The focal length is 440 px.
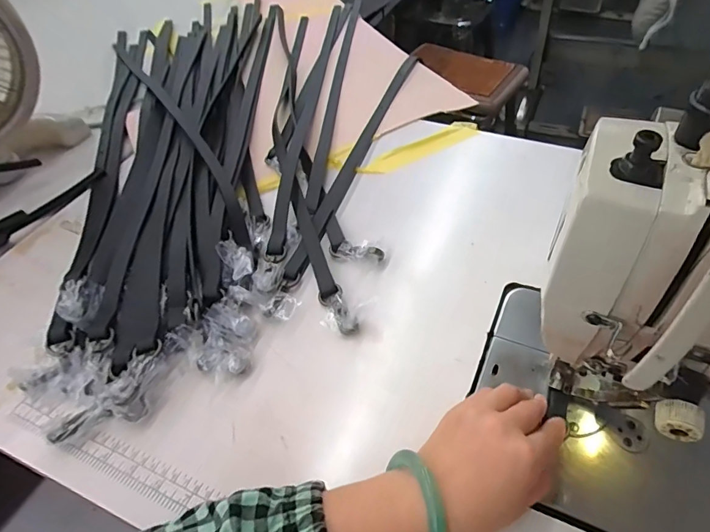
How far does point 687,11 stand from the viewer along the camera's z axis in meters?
1.350

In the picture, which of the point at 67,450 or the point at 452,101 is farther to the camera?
the point at 452,101

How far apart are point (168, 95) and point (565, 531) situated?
0.704 m

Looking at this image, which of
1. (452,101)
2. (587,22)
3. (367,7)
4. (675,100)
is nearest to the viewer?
(452,101)

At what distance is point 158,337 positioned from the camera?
0.395 meters

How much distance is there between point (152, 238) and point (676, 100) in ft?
6.131

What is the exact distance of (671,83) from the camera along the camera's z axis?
4.990 ft

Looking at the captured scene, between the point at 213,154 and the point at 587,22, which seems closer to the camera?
the point at 213,154

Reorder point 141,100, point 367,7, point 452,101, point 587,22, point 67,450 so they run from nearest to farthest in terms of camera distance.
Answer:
point 67,450 → point 452,101 → point 141,100 → point 367,7 → point 587,22

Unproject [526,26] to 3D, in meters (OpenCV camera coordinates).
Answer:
(0.932, -1.298, 2.291)

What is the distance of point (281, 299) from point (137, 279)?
0.472ft

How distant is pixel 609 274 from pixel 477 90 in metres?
0.998

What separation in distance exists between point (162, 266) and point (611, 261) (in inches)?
15.63

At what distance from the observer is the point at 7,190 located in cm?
60.6

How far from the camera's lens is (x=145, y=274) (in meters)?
0.444

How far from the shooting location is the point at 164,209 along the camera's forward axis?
0.501 metres

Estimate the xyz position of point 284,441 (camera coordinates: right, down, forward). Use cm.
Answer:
(-5.2, 13.5, 34.4)

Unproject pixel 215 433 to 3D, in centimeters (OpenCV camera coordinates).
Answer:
(-10.6, 12.9, 35.1)

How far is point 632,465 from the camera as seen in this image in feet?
0.956

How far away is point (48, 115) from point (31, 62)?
65 mm

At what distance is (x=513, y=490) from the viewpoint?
0.794ft

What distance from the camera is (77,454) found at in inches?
14.24

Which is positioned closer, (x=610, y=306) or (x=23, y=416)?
(x=610, y=306)
